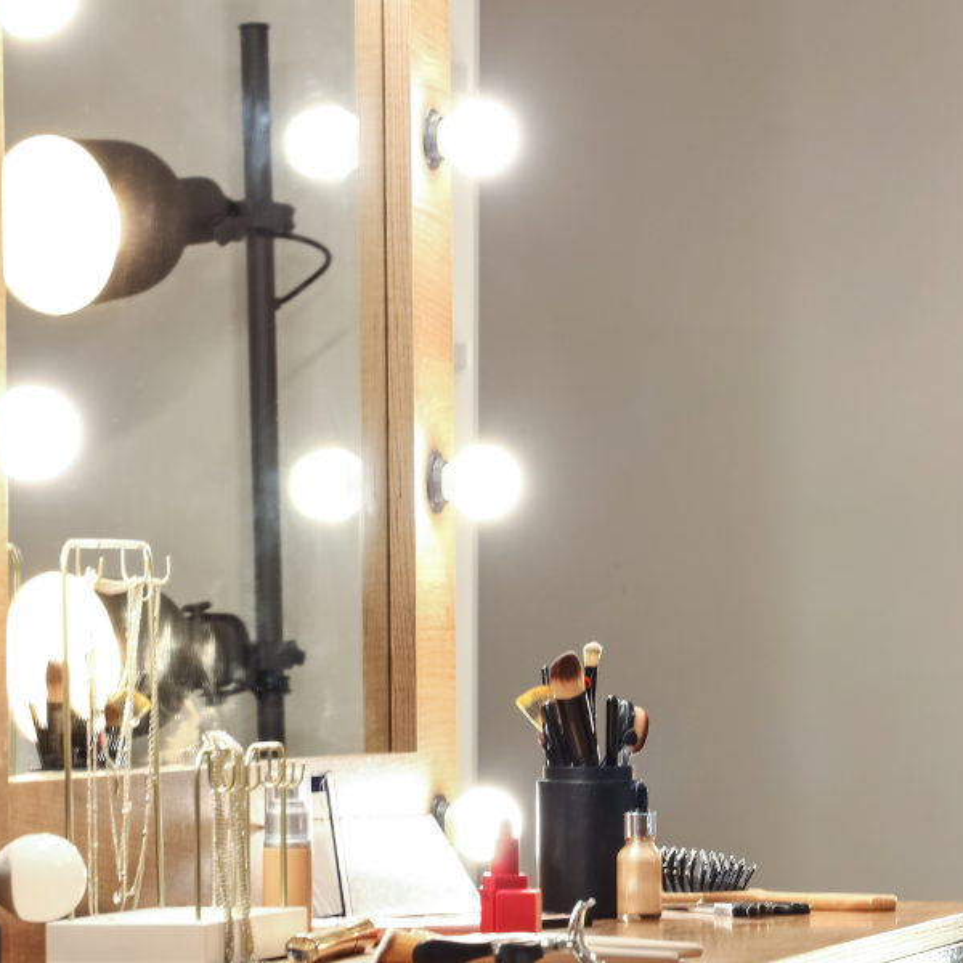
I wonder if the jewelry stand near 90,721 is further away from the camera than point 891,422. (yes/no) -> no
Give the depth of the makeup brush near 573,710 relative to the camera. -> 189 centimeters
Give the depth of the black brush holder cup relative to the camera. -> 189 centimeters
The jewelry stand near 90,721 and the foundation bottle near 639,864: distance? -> 44 centimeters
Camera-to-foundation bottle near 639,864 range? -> 185 centimeters
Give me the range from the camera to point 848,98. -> 266 centimeters
